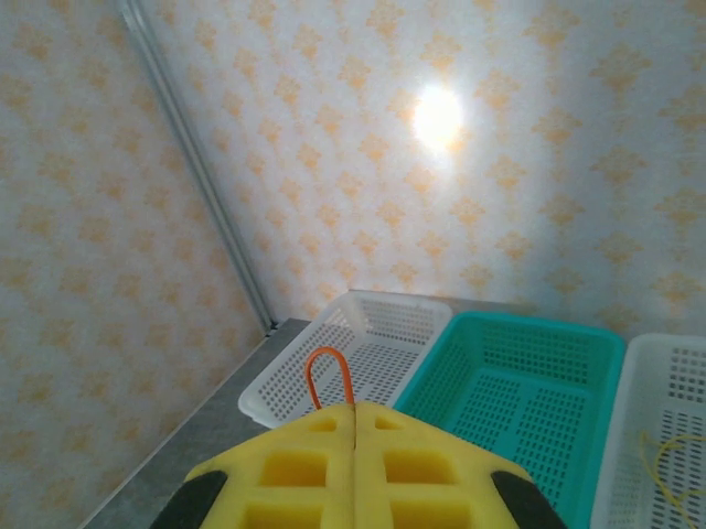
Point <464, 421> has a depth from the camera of 68.7 centimetres.
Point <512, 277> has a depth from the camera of 72.2 centimetres.
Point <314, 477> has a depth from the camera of 7.2 centimetres.
